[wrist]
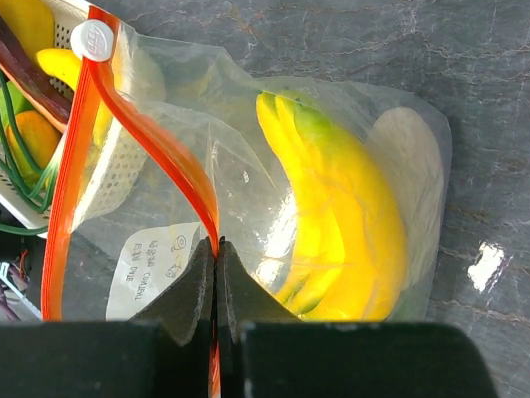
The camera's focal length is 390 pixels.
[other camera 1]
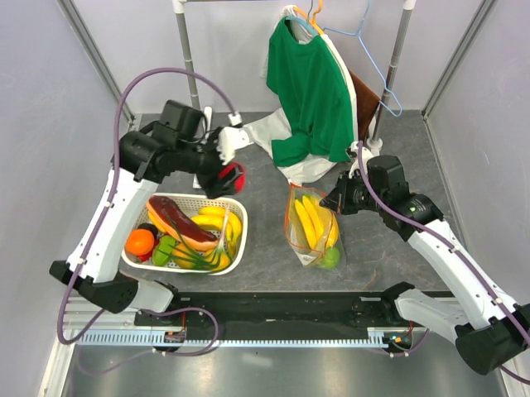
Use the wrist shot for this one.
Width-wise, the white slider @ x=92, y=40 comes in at 16 millimeters.
